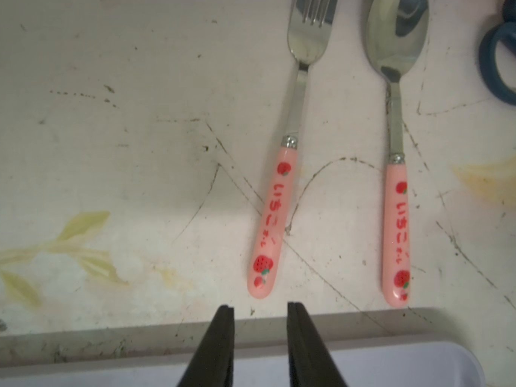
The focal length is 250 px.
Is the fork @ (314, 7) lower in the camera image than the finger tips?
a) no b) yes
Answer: a
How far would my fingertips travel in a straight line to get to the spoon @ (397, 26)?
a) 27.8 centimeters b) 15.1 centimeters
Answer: b
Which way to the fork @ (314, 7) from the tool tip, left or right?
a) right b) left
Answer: a
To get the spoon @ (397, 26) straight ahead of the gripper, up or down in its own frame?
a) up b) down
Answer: a
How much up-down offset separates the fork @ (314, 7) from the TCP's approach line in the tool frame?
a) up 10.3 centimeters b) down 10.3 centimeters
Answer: a
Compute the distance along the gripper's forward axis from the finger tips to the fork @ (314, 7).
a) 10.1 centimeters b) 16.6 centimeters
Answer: a
